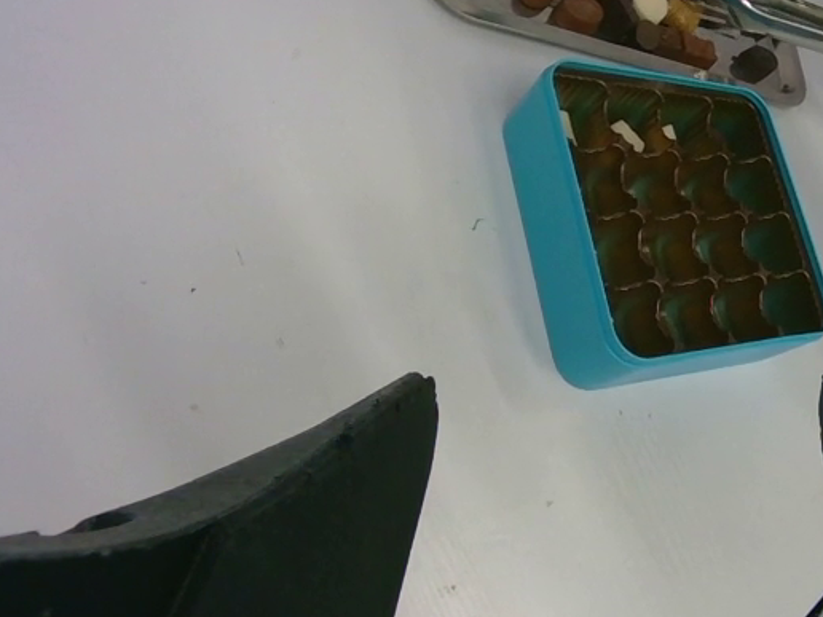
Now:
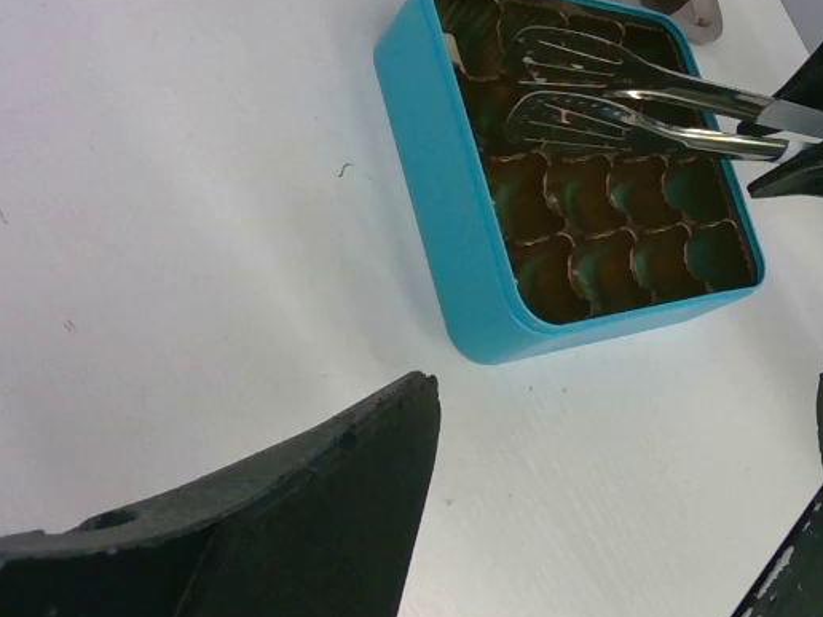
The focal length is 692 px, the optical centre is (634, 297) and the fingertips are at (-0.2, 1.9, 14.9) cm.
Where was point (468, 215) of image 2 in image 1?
[575, 263]
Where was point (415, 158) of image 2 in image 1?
[532, 213]
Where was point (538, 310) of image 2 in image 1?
[629, 344]
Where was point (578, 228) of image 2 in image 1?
[666, 276]
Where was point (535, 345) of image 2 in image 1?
[625, 375]
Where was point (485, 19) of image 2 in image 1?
[594, 99]
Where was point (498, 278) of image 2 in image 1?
[597, 314]
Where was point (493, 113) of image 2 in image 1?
[598, 178]
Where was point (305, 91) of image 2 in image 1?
[449, 159]
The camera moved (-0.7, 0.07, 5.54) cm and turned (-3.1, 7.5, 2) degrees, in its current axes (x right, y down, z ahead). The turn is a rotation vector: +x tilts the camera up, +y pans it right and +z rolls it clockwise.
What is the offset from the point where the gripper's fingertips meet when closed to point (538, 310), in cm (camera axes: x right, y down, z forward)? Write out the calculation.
Same point in image 1: (629, 344)
Lens distortion: small
With the camera's turn undone = (629, 344) rotated by (3.1, -7.5, -2) degrees = (539, 308)
Shift in y = 308 - 310 = -2 px, too small to triangulate
Estimated depth: about 31.5 cm
Right of the camera = (x - centre x) * depth / focal length = (538 - 634) * 31.5 / 692 = -4.4 cm
Down from the camera = (y - centre y) * depth / focal length = (310 - 297) * 31.5 / 692 = 0.6 cm
From the fingertips = (right, down, depth) - fingertips = (-4.4, 0.6, 31.5) - (-0.2, 1.9, 14.9) = (-4.2, -1.3, 16.6) cm
Between the fingers? no
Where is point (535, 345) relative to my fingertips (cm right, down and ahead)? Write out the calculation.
Same point in image 1: (625, 375)
Lens distortion: small
With the camera's turn undone = (625, 375) rotated by (3.1, -7.5, -2) degrees = (536, 340)
Shift in y = 340 - 345 = -5 px, too small to triangulate
Estimated depth: about 30.9 cm
Right of the camera = (x - centre x) * depth / focal length = (535 - 634) * 30.9 / 692 = -4.4 cm
Down from the camera = (y - centre y) * depth / focal length = (345 - 297) * 30.9 / 692 = 2.1 cm
From the fingertips = (right, down, depth) - fingertips = (-4.4, 2.1, 30.9) - (-0.2, 1.9, 14.9) = (-4.2, 0.2, 16.0) cm
Between the fingers? no
